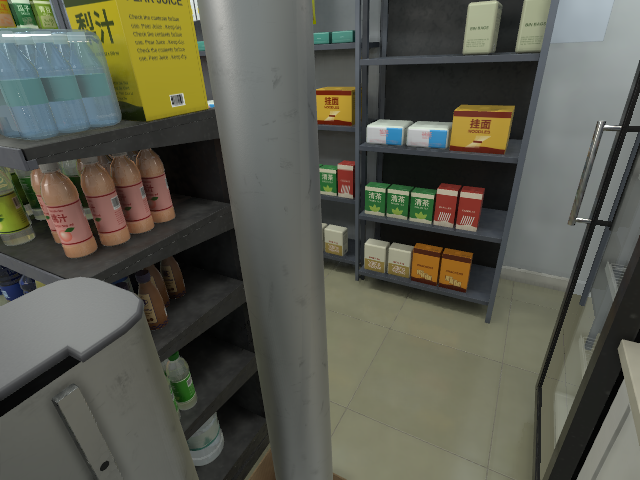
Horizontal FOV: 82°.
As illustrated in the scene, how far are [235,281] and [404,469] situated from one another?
3.297 ft

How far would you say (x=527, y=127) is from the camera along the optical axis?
1651mm

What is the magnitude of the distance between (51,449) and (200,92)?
34.57 inches

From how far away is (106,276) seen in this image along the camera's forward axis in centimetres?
76.9

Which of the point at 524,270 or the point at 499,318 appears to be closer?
the point at 499,318

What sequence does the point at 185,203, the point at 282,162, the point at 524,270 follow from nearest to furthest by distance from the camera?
the point at 282,162, the point at 185,203, the point at 524,270

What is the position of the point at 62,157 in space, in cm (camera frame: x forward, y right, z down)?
(65.4, -45.8, -14.7)

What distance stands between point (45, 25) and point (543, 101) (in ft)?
11.823

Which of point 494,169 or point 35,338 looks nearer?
point 35,338

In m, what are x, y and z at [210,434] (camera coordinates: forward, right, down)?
(1.308, -0.390, 0.693)

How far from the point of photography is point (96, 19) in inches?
29.04

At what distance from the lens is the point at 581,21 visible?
1824mm

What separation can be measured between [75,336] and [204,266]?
1.102 meters

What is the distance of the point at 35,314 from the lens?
8.45 inches

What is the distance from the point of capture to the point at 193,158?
1066 mm

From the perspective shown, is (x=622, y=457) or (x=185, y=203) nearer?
(x=622, y=457)

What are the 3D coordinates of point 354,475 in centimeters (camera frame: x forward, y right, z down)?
(142.7, 13.4, 91.5)

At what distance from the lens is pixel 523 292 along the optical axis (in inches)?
95.05

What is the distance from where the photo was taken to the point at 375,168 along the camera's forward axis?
2.547 meters

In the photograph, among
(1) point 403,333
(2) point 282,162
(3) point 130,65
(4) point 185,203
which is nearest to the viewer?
(2) point 282,162

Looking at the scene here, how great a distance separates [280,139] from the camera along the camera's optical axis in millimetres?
174

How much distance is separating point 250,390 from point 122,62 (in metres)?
1.210

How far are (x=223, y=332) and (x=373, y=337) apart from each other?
1.004 m
